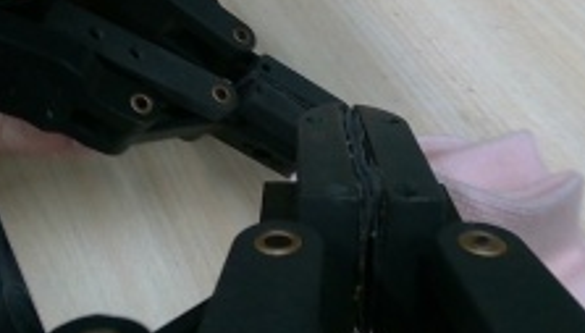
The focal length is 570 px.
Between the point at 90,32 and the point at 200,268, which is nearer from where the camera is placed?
the point at 90,32

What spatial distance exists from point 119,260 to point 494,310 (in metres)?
0.145

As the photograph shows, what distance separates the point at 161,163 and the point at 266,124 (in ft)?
0.178

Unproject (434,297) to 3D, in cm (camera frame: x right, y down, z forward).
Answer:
(1.8, 1.6, 7.2)

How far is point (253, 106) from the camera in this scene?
14.9 cm

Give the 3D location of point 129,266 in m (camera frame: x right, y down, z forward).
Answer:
(-0.050, 0.031, 0.181)

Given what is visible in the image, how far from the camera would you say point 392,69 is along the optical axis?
193mm

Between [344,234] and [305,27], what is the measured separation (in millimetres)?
140

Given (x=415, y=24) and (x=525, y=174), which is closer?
(x=525, y=174)

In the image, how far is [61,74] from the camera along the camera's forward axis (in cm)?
11.8

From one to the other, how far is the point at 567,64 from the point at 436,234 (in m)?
0.142

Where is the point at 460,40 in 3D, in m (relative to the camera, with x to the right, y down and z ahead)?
(0.058, -0.044, 0.193)

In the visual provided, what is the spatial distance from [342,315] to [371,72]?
12.7 centimetres

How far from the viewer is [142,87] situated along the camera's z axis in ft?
0.435

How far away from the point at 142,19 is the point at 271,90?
3.9 centimetres

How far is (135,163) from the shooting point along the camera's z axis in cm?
19.2

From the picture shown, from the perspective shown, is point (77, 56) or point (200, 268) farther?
point (200, 268)

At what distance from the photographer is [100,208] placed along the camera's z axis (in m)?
0.188

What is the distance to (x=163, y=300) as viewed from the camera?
17.6 centimetres

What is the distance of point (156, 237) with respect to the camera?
183 millimetres

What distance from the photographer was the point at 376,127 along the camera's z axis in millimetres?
92

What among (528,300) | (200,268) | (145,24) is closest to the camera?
(528,300)

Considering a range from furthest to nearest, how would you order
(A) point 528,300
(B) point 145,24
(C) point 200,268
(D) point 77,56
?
1. (C) point 200,268
2. (B) point 145,24
3. (D) point 77,56
4. (A) point 528,300
